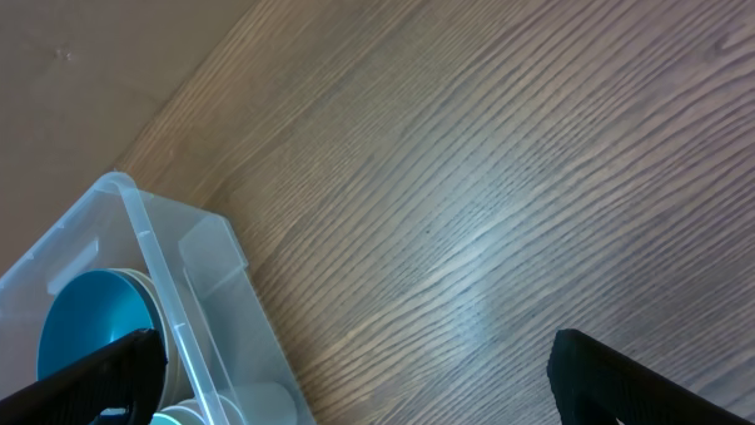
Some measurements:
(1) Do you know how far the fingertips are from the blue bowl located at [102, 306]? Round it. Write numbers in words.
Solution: Forty-four centimetres
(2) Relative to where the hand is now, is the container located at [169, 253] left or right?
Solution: Left
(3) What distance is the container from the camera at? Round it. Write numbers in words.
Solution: Thirty-three centimetres
